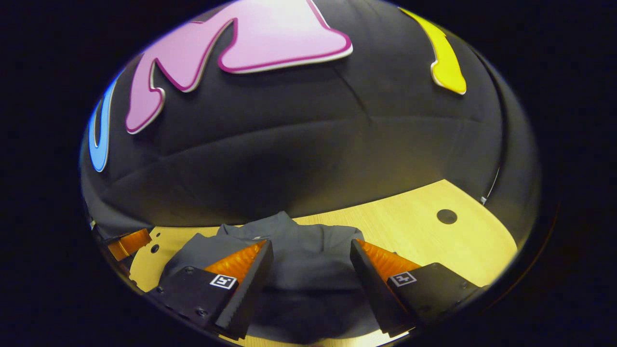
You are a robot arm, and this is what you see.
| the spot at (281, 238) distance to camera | 28 cm |
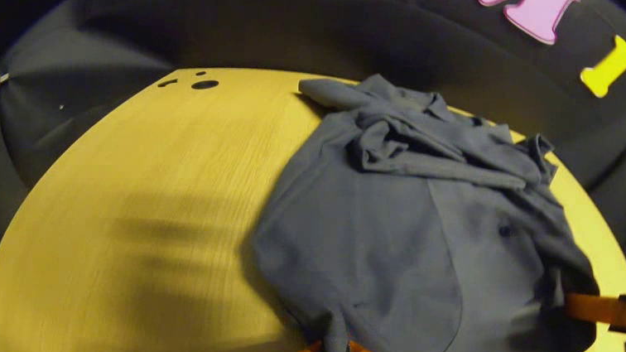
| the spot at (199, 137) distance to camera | 33 cm |
